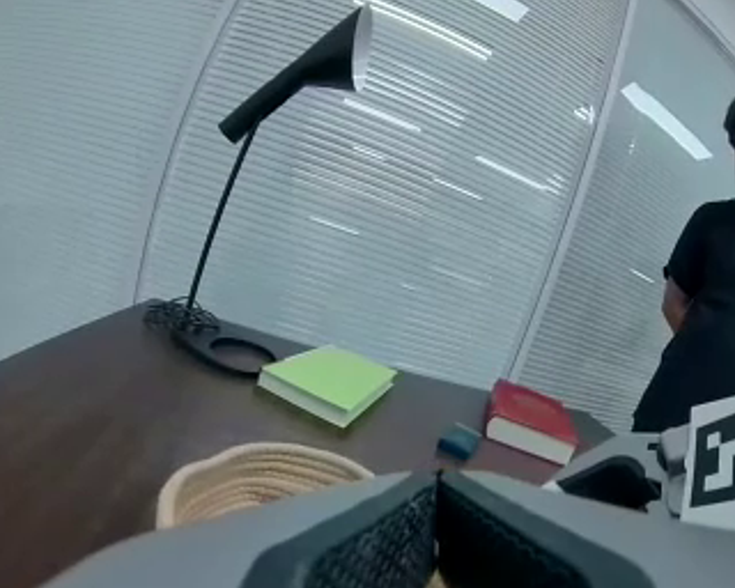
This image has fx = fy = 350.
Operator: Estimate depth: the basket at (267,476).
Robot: Approx. 263 millimeters
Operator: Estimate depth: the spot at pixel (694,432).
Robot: Approx. 133 millimeters
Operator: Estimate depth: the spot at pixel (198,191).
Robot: Approx. 835 millimeters
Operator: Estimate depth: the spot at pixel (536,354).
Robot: Approx. 963 millimeters
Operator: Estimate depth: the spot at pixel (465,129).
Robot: Approx. 846 millimeters
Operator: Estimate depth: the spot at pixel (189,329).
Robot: Approx. 618 millimeters
